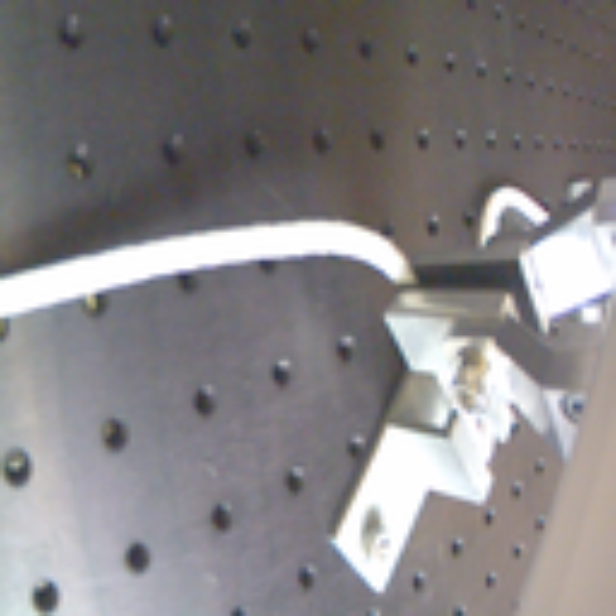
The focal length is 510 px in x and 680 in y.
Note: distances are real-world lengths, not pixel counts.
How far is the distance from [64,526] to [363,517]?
9.1 centimetres

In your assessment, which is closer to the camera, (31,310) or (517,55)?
(31,310)

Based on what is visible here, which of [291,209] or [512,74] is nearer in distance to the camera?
[291,209]

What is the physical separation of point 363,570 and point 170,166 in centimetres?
11.1

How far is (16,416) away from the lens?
3.98 inches

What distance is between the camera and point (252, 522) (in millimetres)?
137

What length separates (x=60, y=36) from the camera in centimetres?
10.6

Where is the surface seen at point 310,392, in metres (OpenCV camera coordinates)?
(0.002, 0.018, 0.150)

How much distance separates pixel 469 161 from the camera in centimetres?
20.1

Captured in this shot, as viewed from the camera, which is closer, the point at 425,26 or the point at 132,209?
the point at 132,209

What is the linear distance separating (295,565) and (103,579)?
58 mm

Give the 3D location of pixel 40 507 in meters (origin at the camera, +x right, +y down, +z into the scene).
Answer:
(-0.060, 0.033, 0.104)

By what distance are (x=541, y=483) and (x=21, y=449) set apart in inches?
9.26

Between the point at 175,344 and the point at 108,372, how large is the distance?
18 mm

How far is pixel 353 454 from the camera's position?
16.3 centimetres

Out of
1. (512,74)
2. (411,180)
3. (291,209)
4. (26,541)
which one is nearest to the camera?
(26,541)

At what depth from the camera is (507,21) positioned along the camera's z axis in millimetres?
228

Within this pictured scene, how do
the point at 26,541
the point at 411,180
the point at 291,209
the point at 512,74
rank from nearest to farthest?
the point at 26,541 < the point at 291,209 < the point at 411,180 < the point at 512,74

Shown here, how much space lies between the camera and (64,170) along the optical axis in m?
0.11

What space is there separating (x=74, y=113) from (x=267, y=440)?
8.2cm

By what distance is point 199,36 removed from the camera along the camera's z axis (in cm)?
12.9

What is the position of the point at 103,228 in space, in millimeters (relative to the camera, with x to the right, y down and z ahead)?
(-47, -15, 113)

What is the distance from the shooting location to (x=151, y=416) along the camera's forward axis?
121 mm
